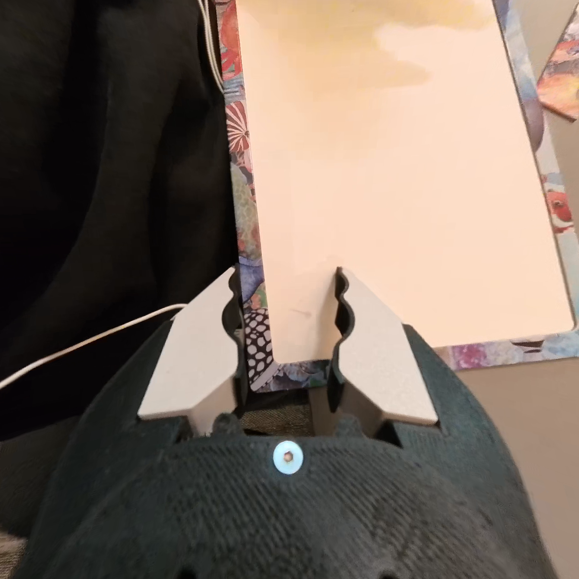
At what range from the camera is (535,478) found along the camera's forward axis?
0.139m

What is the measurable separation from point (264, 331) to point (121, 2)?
18.8 centimetres

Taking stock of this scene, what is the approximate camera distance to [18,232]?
0.108 meters

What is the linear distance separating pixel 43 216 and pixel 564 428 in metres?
0.300

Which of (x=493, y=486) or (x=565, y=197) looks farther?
(x=565, y=197)

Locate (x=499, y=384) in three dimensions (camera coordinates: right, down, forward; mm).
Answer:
(126, 57, 146)

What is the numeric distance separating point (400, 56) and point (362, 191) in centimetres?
10.8

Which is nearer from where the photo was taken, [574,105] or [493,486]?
[493,486]

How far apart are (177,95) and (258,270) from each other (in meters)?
0.112

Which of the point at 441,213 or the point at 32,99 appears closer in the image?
the point at 32,99

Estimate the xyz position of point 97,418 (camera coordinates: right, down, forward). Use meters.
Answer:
(-0.048, 0.032, 0.060)

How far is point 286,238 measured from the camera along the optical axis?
0.158 metres

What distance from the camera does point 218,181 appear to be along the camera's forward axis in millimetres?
161

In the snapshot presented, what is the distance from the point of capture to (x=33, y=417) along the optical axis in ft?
0.449

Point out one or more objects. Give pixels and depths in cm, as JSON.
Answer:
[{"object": "tray", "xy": [407, 188], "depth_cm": 16.2}]

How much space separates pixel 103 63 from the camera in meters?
0.119

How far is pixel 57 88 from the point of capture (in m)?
0.109

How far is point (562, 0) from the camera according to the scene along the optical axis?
0.588 ft
